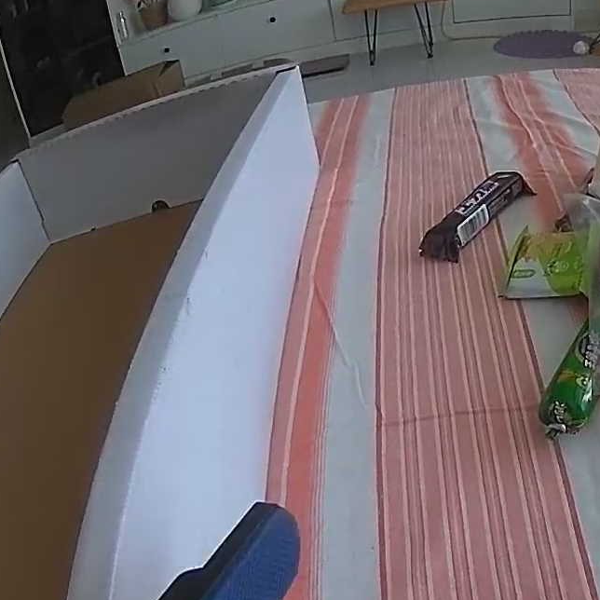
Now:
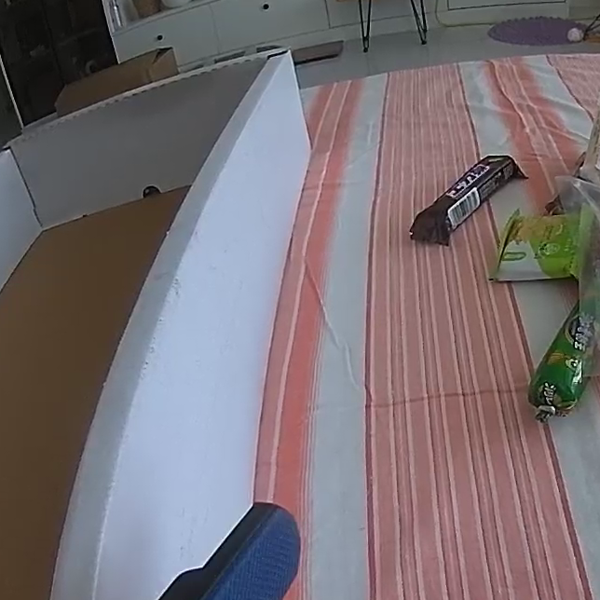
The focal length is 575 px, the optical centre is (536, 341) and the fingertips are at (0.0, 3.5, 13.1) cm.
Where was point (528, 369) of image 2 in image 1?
[538, 387]
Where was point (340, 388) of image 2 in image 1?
[350, 407]
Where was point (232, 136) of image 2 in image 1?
[242, 152]
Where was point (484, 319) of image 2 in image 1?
[494, 337]
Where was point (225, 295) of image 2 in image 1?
[236, 316]
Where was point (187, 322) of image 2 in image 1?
[198, 341]
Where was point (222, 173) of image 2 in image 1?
[232, 191]
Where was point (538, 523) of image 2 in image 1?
[548, 541]
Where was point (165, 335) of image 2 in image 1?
[176, 355]
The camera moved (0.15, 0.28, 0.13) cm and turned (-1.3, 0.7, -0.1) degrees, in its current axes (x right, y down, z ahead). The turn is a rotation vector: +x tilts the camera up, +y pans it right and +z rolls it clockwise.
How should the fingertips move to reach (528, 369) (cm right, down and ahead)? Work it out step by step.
Match in image 1: (538, 387)
Lens distortion: small
Without the rotation = (538, 387) rotated by (1.3, -0.7, 0.1) degrees = (531, 374)
Parallax in y = 374 - 369 = 5 px, too small to triangulate
Depth by eye: about 28.0 cm
Right of the camera = (x - centre x) * depth / focal length = (528 - 536) * 28.0 / 575 = -0.4 cm
Down from the camera = (y - centre y) * depth / focal length = (369 - 341) * 28.0 / 575 = 1.4 cm
Offset = (right, down, depth) - fingertips = (-0.4, 1.4, 28.0) - (0.0, 3.5, 13.1) = (-0.4, -2.1, 14.9) cm
Would closing now pinch that exact spot? no
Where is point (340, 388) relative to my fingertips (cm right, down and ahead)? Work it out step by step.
Match in image 1: (350, 407)
Lens distortion: small
Without the rotation = (350, 407) rotated by (1.3, -0.7, 0.1) degrees = (343, 394)
Parallax in y = 394 - 388 = 6 px, too small to triangulate
Depth by eye: about 27.2 cm
Right of the camera: about -9.7 cm
Down from the camera: about 2.3 cm
Offset = (right, down, depth) - fingertips = (-9.7, 2.3, 27.2) - (0.0, 3.5, 13.1) = (-9.7, -1.2, 14.1) cm
Would closing now pinch that exact spot? no
